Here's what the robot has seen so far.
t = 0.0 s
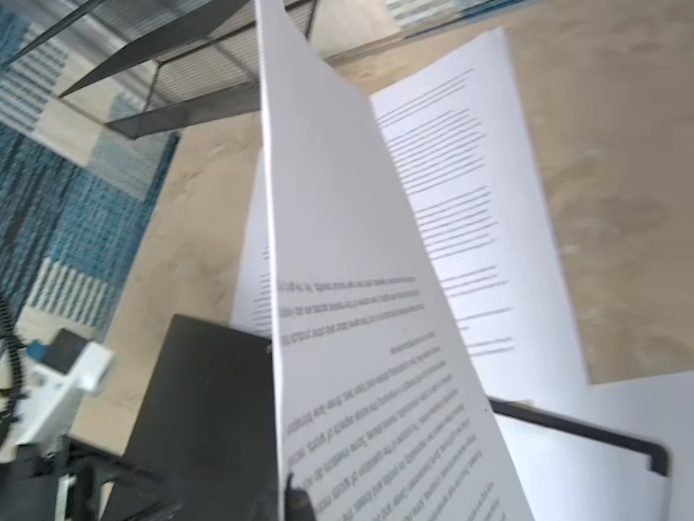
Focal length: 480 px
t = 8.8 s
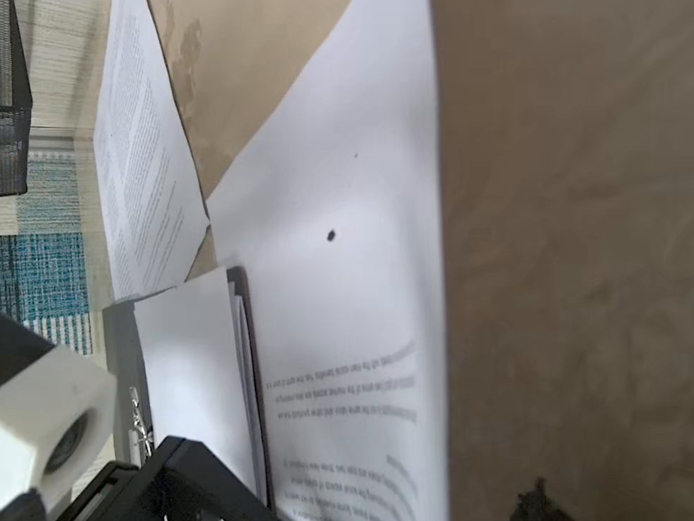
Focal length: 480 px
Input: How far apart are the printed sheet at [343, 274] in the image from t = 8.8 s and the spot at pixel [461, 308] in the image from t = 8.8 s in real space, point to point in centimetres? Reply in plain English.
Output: As the crow flies, the printed sheet at [343, 274] in the image from t = 8.8 s to the spot at pixel [461, 308] in the image from t = 8.8 s is 5.0 cm.
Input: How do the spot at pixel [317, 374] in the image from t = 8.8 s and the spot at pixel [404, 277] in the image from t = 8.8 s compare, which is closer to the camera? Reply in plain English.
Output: Between the spot at pixel [404, 277] in the image from t = 8.8 s and the spot at pixel [317, 374] in the image from t = 8.8 s, the nearer to the camera turns out to be the spot at pixel [404, 277] in the image from t = 8.8 s.
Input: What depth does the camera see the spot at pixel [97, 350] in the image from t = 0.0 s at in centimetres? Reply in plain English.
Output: From the look of it, the spot at pixel [97, 350] in the image from t = 0.0 s is 33.3 cm from the camera.
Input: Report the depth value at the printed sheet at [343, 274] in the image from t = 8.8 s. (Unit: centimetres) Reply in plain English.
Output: Measured from the camera, the printed sheet at [343, 274] in the image from t = 8.8 s is 16.7 cm away.
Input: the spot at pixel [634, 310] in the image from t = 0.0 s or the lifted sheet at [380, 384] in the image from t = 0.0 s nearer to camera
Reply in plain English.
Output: Between the spot at pixel [634, 310] in the image from t = 0.0 s and the lifted sheet at [380, 384] in the image from t = 0.0 s, the lens is nearest to the lifted sheet at [380, 384] in the image from t = 0.0 s.
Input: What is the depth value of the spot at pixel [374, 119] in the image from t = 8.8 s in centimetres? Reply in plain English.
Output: The camera is separated from the spot at pixel [374, 119] in the image from t = 8.8 s by 14.9 cm.
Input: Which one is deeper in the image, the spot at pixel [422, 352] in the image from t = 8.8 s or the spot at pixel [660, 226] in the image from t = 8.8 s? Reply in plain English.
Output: Of the pair the spot at pixel [660, 226] in the image from t = 8.8 s and the spot at pixel [422, 352] in the image from t = 8.8 s, the one farther out is the spot at pixel [422, 352] in the image from t = 8.8 s.
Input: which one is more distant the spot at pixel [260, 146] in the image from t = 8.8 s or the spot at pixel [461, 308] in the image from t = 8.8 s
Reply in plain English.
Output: Between the spot at pixel [260, 146] in the image from t = 8.8 s and the spot at pixel [461, 308] in the image from t = 8.8 s, the greater distance from the camera belongs to the spot at pixel [260, 146] in the image from t = 8.8 s.
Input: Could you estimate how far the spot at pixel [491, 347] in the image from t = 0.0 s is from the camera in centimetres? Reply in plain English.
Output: From the look of it, the spot at pixel [491, 347] in the image from t = 0.0 s is 34.4 cm from the camera.
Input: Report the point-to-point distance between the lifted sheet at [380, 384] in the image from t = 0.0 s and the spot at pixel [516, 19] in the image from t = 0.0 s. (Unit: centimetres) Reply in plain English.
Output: The 3D distance between the lifted sheet at [380, 384] in the image from t = 0.0 s and the spot at pixel [516, 19] in the image from t = 0.0 s comes to 40.2 cm.
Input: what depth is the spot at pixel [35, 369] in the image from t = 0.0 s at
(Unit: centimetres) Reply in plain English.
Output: In camera coordinates, the spot at pixel [35, 369] in the image from t = 0.0 s has a depth of 31.2 cm.
